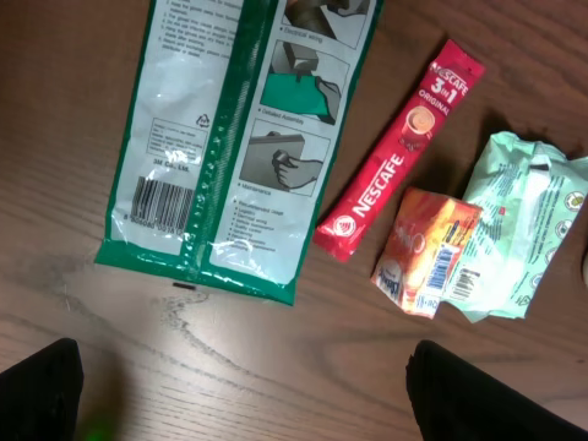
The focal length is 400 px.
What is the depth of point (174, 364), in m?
0.30
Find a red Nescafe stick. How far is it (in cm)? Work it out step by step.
Pixel: (455, 71)
Edges: (326, 249), (467, 54)
Size in pixels = √((467 - 326)² + (249 - 54)²) = 241 px
True size ≈ 15.4 cm
Distance = focal length · true size / size in pixels = 400 · 15.4 / 241 = 25.6 cm
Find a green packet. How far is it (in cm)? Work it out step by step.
Pixel: (251, 63)
Edges: (130, 108), (334, 152)
Size in pixels = √((334 - 130)² + (152 - 108)²) = 209 px
True size ≈ 13.1 cm
Distance = focal length · true size / size in pixels = 400 · 13.1 / 209 = 25.1 cm
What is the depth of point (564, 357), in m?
0.32
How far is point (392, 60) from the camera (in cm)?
25.7
